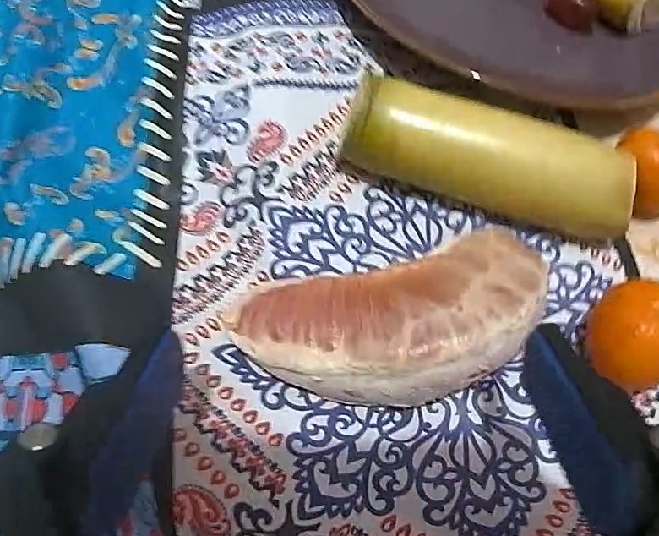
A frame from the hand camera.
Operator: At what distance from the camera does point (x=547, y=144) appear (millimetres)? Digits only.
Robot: 165
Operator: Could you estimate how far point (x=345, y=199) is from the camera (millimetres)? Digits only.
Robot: 189
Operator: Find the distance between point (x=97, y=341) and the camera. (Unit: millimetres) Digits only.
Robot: 142
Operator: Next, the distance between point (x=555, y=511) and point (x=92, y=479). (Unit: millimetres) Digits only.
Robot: 126
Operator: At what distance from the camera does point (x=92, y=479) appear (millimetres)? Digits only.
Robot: 71
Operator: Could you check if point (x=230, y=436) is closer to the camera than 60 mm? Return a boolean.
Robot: false
